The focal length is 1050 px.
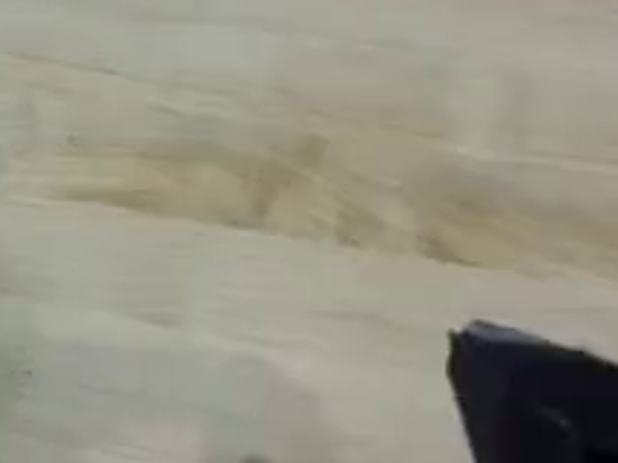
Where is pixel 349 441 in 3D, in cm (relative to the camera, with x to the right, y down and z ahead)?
(1.5, 8.0, 39.8)

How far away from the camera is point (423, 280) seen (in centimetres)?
41.8

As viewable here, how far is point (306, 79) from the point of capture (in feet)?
1.482

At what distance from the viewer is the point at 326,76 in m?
0.452

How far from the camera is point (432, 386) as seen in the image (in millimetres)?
403

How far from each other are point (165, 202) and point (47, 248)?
5.3 centimetres

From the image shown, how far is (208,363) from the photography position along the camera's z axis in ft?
1.348

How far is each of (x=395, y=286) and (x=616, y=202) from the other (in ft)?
0.302

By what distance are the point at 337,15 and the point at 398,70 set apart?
1.46 inches

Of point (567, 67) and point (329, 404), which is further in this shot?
point (567, 67)

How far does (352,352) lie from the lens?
1.343 ft

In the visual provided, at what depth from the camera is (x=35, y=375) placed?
1.353 ft

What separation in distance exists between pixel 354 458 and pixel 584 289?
0.110 metres

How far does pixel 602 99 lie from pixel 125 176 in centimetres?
19.7

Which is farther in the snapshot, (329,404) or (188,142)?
(188,142)

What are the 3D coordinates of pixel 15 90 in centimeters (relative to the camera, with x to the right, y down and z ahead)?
(-13.0, -6.3, 45.8)

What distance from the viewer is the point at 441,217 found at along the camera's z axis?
0.427 m

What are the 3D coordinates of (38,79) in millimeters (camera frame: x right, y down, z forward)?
(-120, -68, 459)

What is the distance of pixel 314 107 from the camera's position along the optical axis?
0.447 metres

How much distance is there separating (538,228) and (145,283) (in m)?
0.158
